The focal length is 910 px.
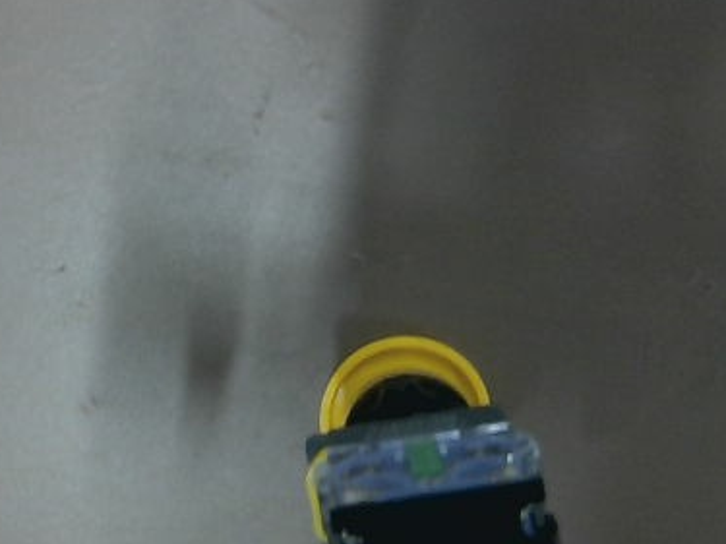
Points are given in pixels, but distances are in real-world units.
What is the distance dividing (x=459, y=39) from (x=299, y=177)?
46 millimetres

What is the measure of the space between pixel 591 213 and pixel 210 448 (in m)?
0.104

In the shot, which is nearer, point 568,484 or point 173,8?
point 173,8

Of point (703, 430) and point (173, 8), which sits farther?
point (703, 430)

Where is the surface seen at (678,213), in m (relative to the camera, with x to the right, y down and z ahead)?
(0.071, -0.013, 0.209)

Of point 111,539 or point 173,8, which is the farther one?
point 111,539

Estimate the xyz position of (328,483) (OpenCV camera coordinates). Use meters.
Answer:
(-0.006, 0.035, 0.151)

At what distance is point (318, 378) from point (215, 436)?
29mm

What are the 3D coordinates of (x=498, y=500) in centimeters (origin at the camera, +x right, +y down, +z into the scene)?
(2.1, 3.6, 14.5)

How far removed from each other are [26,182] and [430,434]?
11.0 centimetres

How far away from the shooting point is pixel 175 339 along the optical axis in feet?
0.689

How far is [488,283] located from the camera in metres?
0.210

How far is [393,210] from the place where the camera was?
0.677ft

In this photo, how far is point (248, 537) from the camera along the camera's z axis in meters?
0.220

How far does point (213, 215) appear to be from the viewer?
0.205m

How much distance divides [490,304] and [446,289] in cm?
1.1

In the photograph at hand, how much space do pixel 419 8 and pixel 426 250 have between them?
5.4 centimetres

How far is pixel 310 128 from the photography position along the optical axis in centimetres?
20.2

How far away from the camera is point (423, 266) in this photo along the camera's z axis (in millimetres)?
209

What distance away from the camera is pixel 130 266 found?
20.6cm

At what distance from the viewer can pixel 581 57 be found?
202 millimetres
